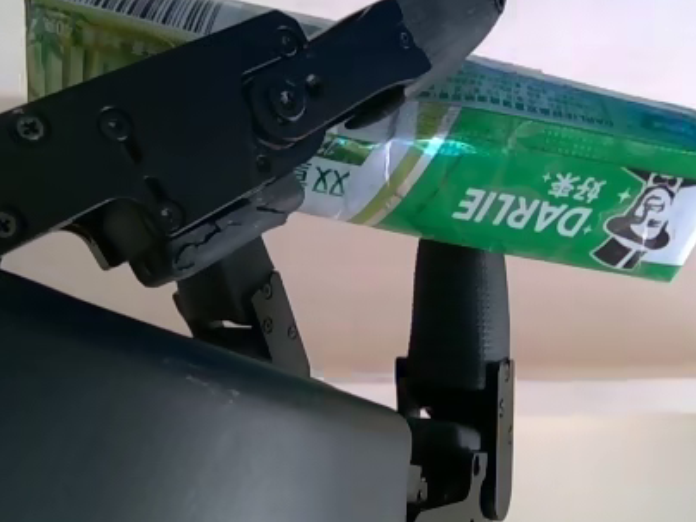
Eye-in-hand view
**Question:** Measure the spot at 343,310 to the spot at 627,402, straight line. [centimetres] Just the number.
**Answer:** 38.4

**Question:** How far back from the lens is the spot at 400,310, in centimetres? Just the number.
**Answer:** 93.8

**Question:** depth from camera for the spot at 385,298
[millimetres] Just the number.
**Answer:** 940

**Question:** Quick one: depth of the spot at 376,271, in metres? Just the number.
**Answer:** 0.941

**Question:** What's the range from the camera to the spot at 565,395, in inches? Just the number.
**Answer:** 28.9

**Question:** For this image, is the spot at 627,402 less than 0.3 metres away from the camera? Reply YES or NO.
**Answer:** NO

